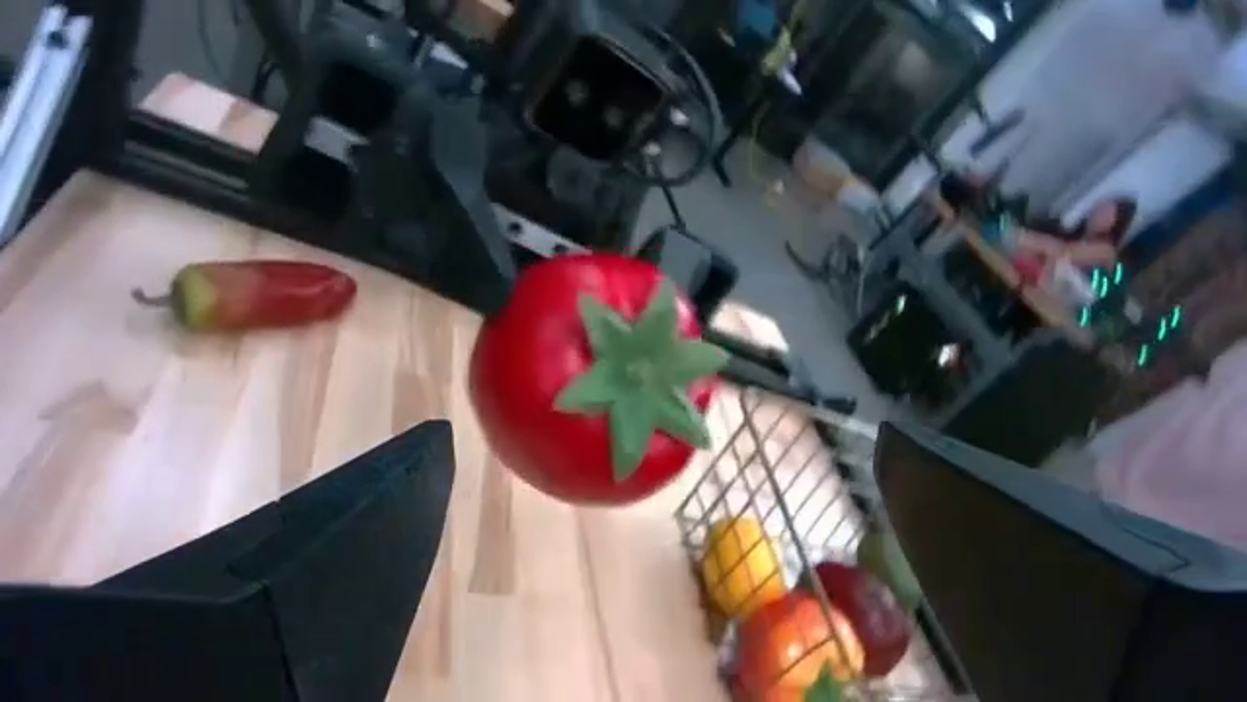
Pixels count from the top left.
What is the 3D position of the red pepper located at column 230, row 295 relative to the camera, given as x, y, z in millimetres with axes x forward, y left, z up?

(393, 243, 33)

